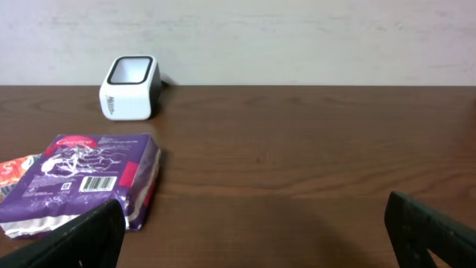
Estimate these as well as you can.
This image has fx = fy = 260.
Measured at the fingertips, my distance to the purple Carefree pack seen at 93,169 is 241 mm.
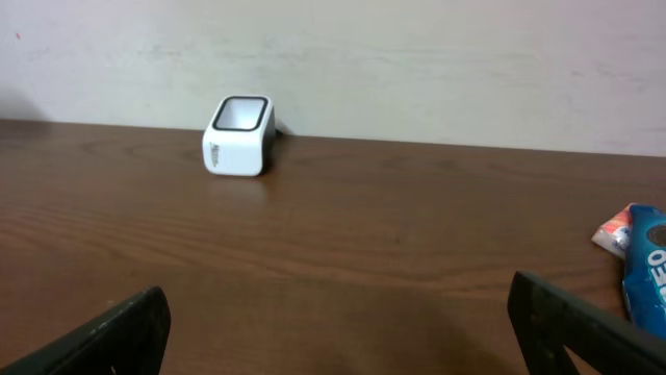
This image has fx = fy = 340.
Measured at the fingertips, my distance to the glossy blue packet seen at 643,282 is 337 mm.
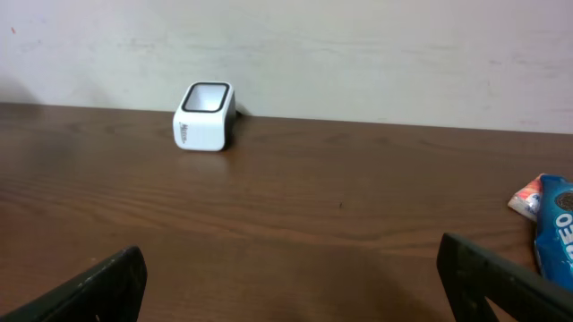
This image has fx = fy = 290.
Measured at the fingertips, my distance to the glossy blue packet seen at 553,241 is 337 mm.
